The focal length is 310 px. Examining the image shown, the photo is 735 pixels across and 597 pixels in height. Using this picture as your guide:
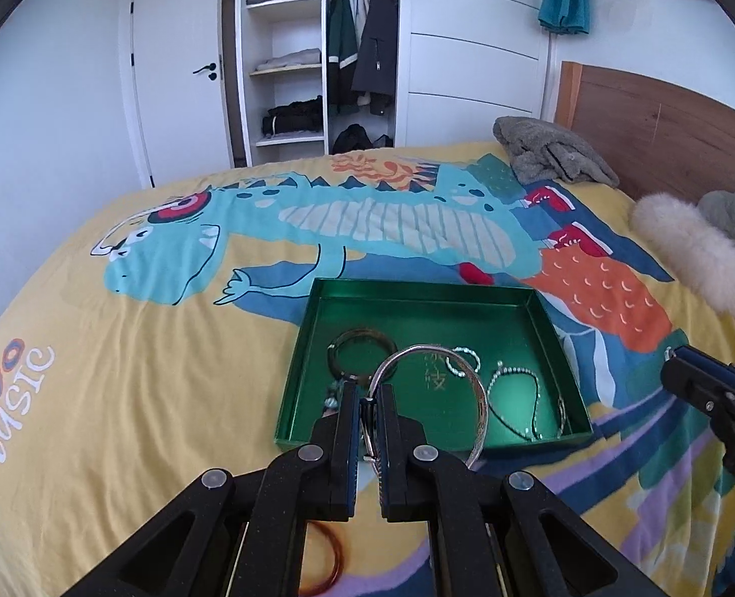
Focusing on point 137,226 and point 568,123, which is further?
point 568,123

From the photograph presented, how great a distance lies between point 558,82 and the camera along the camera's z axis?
0.90 m

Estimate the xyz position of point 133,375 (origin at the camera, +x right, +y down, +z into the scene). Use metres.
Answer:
(-0.291, 0.092, 0.296)

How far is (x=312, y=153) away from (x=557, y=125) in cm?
117.5

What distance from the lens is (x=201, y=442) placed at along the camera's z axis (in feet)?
0.82

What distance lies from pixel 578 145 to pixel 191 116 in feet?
6.55

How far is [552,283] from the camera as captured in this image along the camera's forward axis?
0.42m

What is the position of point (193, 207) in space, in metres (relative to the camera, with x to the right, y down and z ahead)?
(-0.439, -0.234, 0.673)

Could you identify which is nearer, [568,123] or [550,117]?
[568,123]

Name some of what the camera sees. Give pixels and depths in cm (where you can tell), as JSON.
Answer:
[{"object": "large silver bangle", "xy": [481, 395]}, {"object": "wooden headboard", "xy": [663, 118]}, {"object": "grey blanket", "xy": [551, 153], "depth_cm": 61.3}, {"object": "open wardrobe", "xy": [319, 58], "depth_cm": 113.1}, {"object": "green tray", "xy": [305, 329], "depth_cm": 33.9}, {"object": "white fluffy pillow", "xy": [697, 254]}]

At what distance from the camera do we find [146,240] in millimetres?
554

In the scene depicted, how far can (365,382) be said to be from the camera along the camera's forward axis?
303 millimetres

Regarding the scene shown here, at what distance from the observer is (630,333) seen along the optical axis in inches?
12.55

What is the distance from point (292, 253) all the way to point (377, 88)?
110.2 cm

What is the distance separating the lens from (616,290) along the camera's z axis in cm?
36.9

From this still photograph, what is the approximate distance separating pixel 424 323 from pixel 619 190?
717 mm

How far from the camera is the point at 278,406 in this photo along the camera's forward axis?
0.939 feet

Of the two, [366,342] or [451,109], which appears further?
[451,109]
